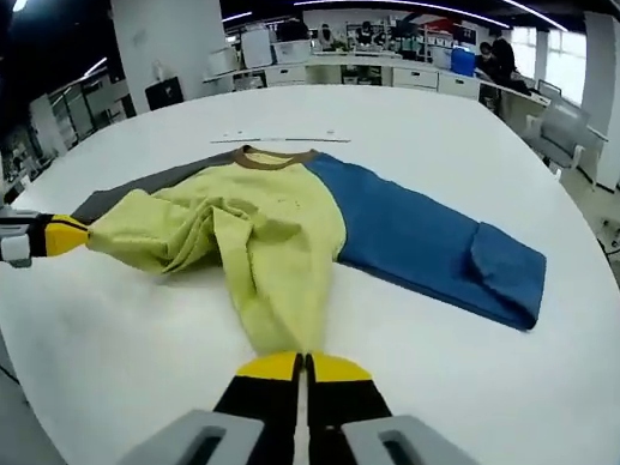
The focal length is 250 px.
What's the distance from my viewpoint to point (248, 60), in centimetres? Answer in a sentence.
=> Seen from the camera, point (248, 60) lies at a depth of 192 centimetres.
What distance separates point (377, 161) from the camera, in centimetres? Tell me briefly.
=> Point (377, 161) sits 36 centimetres from the camera.
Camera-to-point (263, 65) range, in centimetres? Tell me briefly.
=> The camera's distance to point (263, 65) comes out to 195 centimetres.
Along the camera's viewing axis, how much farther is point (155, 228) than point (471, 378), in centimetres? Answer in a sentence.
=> The camera's distance to point (155, 228) is greater than its distance to point (471, 378) by 7 centimetres.
